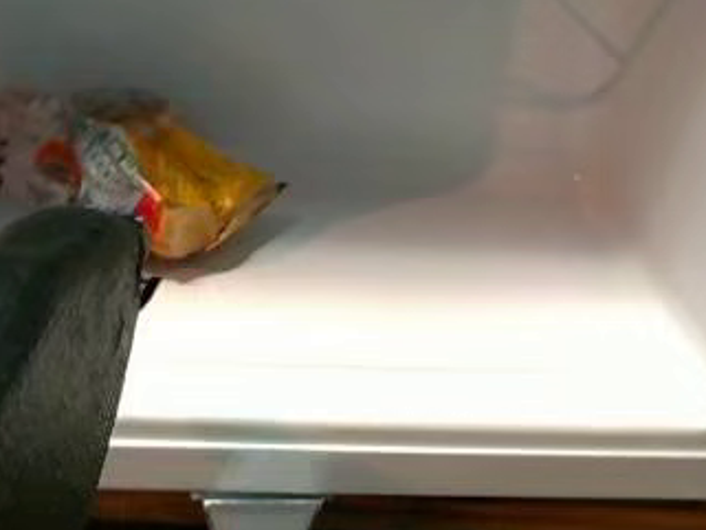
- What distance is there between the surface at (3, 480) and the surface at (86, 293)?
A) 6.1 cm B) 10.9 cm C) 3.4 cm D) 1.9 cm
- D
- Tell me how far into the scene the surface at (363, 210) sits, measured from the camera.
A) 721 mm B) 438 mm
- B
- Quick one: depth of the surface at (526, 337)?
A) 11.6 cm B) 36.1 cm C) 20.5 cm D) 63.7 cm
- B
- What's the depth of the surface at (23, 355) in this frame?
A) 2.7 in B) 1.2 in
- A
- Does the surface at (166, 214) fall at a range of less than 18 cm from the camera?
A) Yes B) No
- B
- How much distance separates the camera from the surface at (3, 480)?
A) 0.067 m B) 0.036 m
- A
